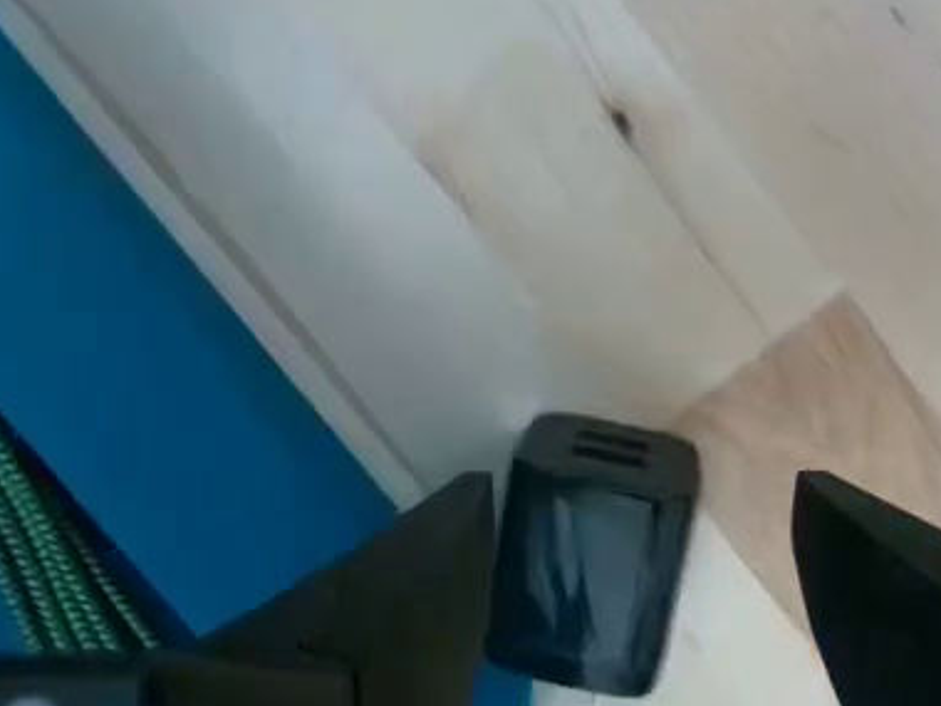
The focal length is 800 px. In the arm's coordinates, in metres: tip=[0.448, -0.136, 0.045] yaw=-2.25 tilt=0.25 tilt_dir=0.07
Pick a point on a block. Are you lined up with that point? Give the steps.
Block: at (593, 553)
Going straight down, the gripper lands at: (664, 464)
Offset right in the image ≈ -0.011 m
Offset up in the image ≈ -0.013 m
Image right, in the arm's axes = (cos(yaw), sin(yaw)) = (cos(-2.25), sin(-2.25)) = (-0.628, -0.778)
Image up, in the arm's axes = (-sin(yaw), cos(yaw)) = (0.778, -0.628)
Move = offset right * image right + offset up * image up = -0.011 * (-0.628, -0.778) + (-0.013) * (0.778, -0.628) = (-0.003, 0.017) m
New position = tip + move = (0.448, -0.136) + (-0.003, 0.017) = (0.445, -0.119) m
Length of the move = sqrt((-0.003)^2 + 0.017^2) = 0.017 m
Lined up (within 0.02 m)? 0.017 < 0.02, so yes
